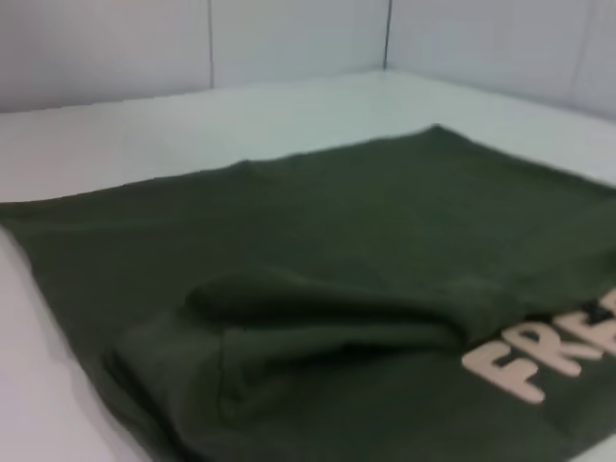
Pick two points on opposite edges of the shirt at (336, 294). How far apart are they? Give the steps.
Physical size ≈ 36.4 cm
Endpoints: (43, 294), (606, 294)
Apparent size = 606 - 43 = 563 px
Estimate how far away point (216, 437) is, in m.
0.266
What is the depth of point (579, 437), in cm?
27.5
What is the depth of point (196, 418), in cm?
27.7
